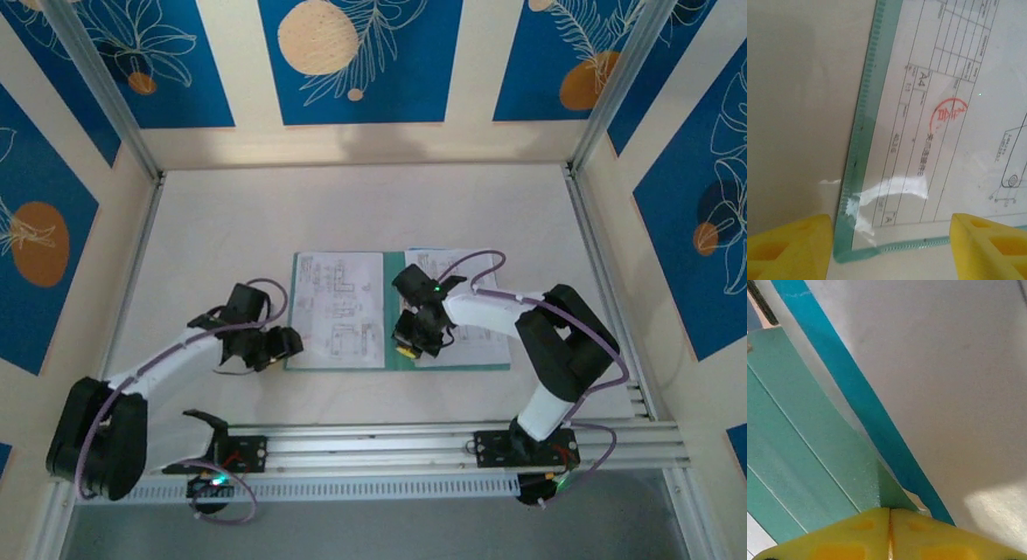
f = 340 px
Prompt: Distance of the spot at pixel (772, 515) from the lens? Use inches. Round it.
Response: 4 in

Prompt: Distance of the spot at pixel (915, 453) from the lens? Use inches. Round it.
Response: 3 in

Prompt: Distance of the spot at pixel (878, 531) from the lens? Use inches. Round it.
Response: 3 in

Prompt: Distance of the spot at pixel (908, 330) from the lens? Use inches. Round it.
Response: 2 in

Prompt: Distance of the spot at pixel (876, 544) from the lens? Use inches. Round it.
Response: 3 in

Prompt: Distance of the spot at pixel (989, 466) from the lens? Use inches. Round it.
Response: 3 in

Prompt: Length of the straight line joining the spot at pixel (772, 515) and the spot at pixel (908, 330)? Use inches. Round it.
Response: 3 in

